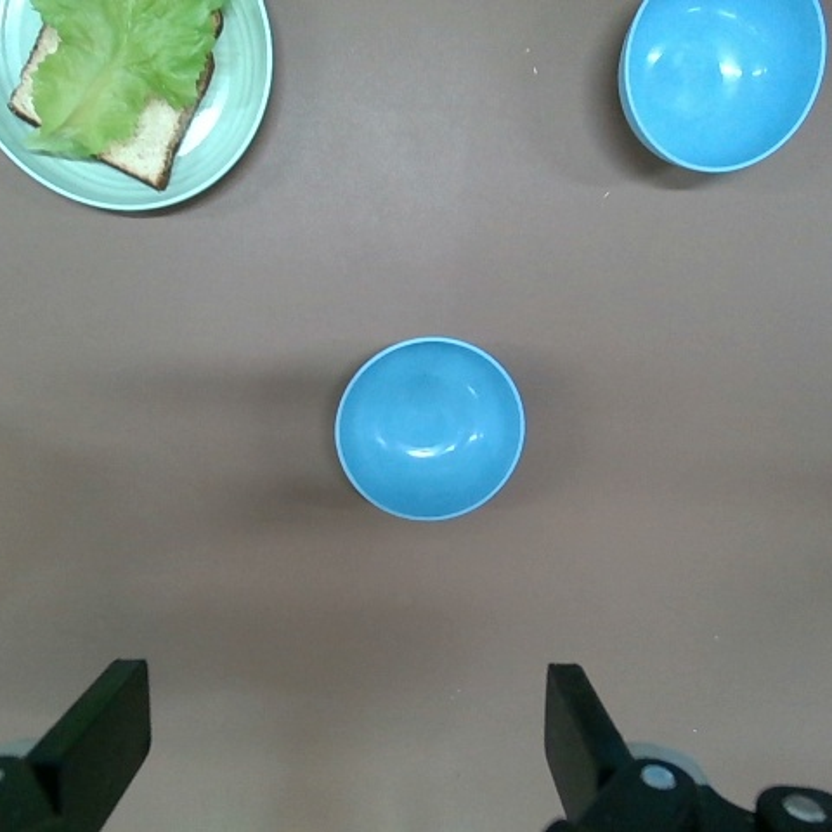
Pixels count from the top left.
### To center the blue bowl at [429, 425] on the gripper's axis, what sideways and vertical motion is required?
[A] right: 1.5 in and down: 1.2 in
[B] right: 1.5 in and up: 1.2 in
[C] left: 1.5 in and down: 1.2 in
[D] left: 1.5 in and up: 1.2 in
B

### how far forward along the tool axis is the blue bowl at [429, 425] relative to the finger tips
[A] 14.2 in
[B] 26.7 in
A

